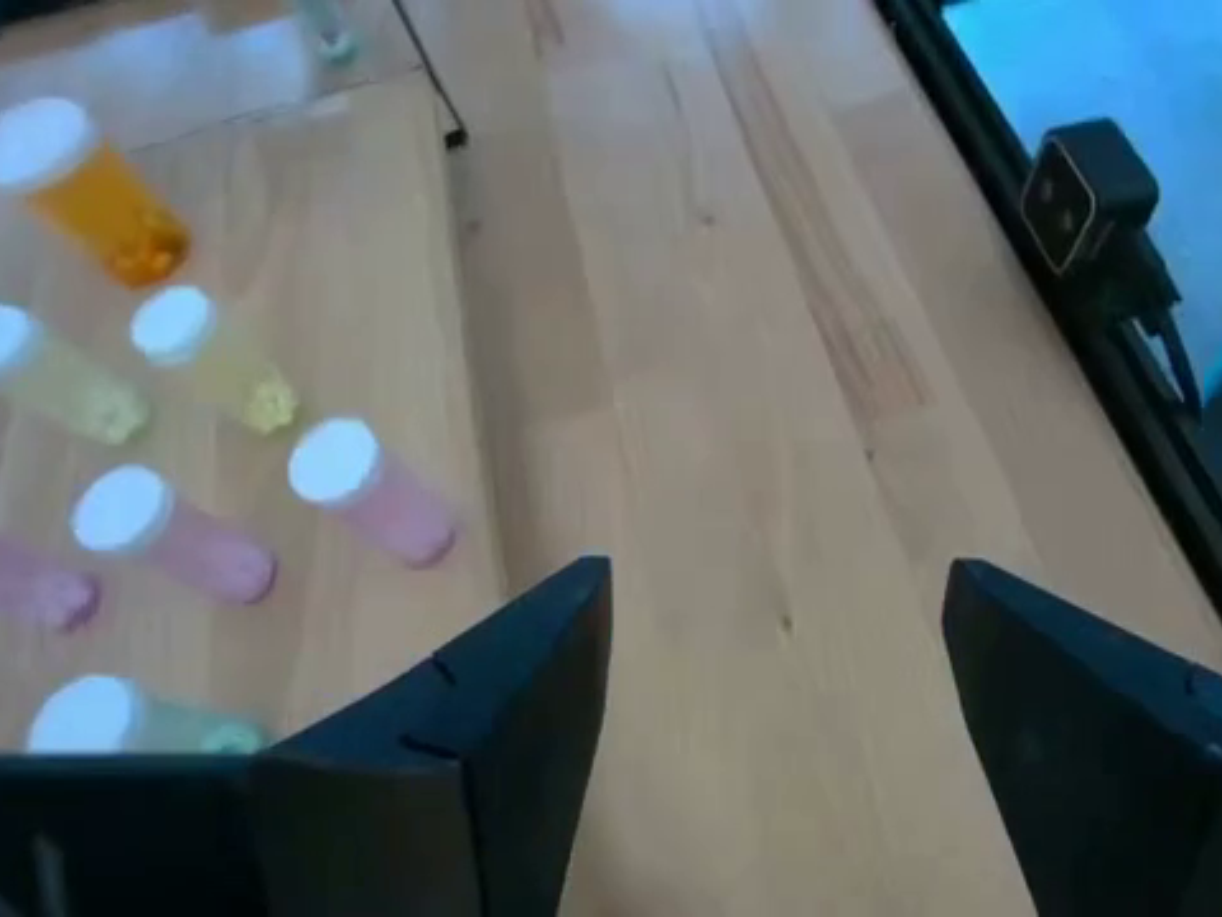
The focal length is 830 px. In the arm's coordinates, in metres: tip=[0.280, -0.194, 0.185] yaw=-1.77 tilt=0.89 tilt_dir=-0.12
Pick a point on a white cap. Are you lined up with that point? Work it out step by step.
White cap: pixel (36, 141)
Where the gripper would land if lowered straight down: (790, 820)
Error right in the image ≈ -0.280 m
Error up in the image ≈ 0.231 m
Image right, in the arm's axes = (cos(yaw), sin(yaw)) = (cos(-1.77), sin(-1.77)) = (-0.198, -0.980)
Image up, in the arm's axes = (-sin(yaw), cos(yaw)) = (0.980, -0.198)
Move = error right * image right + error up * image up = -0.280 * (-0.198, -0.980) + 0.231 * (0.980, -0.198) = (0.282, 0.229) m
Goal = tip + move = (0.280, -0.194) + (0.282, 0.229) = (0.562, 0.035) m
Distance to move = sqrt(0.282^2 + 0.229^2) = 0.363 m
Lined up (within 0.02 m)? 0.363 >= 0.02, so no
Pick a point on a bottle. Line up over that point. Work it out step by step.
Bottle: pixel (138, 520)
Where the gripper would land if lowered straight down: (790, 820)
Error right in the image ≈ -0.185 m
Error up in the image ≈ 0.068 m
Image right, in the arm's axes = (cos(yaw), sin(yaw)) = (cos(-1.77), sin(-1.77)) = (-0.198, -0.980)
Image up, in the arm's axes = (-sin(yaw), cos(yaw)) = (0.980, -0.198)
Move = error right * image right + error up * image up = -0.185 * (-0.198, -0.980) + 0.068 * (0.980, -0.198) = (0.103, 0.168) m
Goal = tip + move = (0.280, -0.194) + (0.103, 0.168) = (0.383, -0.026) m
Distance to move = sqrt(0.103^2 + 0.168^2) = 0.197 m
Lined up already (within 0.02 m)? 0.197 >= 0.02, so no
